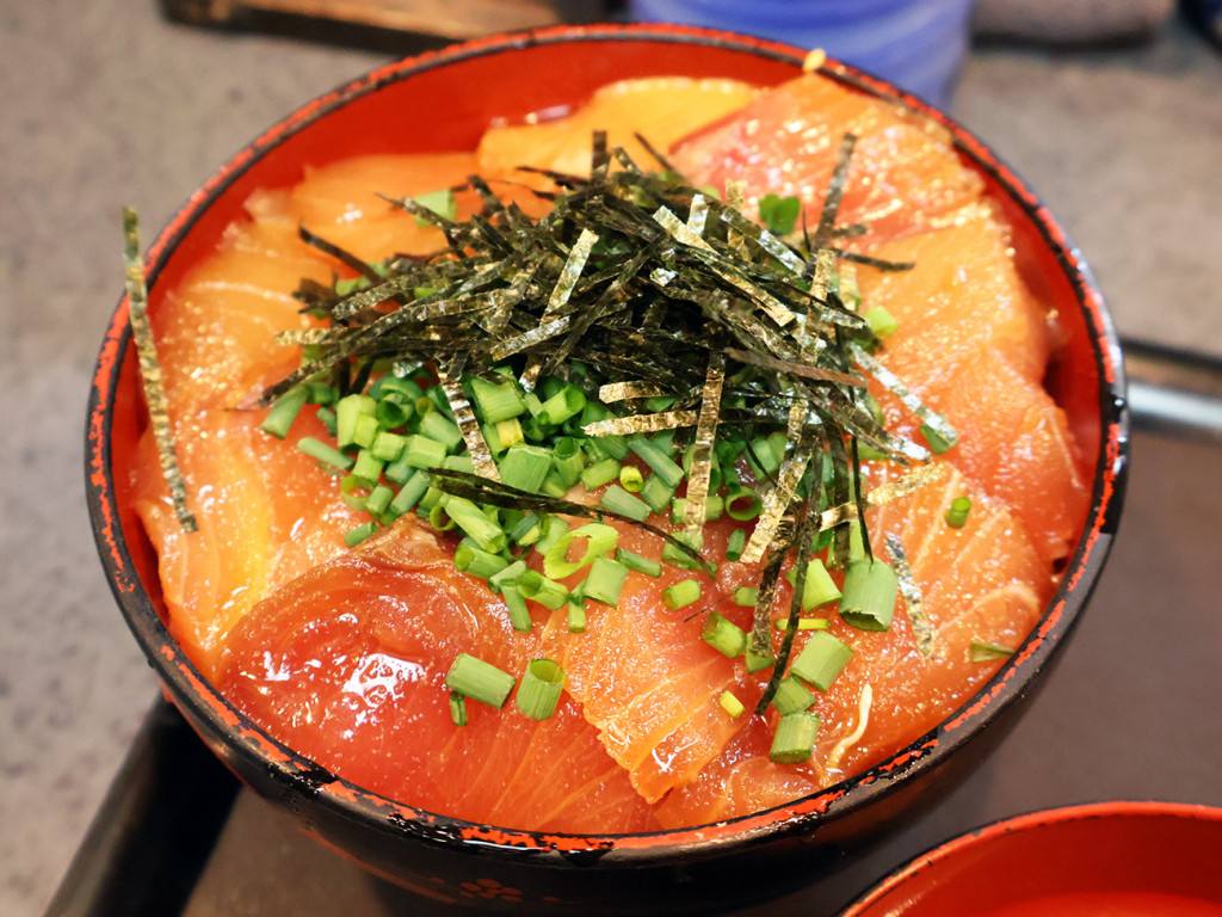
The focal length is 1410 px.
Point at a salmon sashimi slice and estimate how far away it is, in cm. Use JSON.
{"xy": [396, 696], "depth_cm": 19.8}
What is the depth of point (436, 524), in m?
0.20
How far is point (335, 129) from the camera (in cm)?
26.1
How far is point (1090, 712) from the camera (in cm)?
24.6
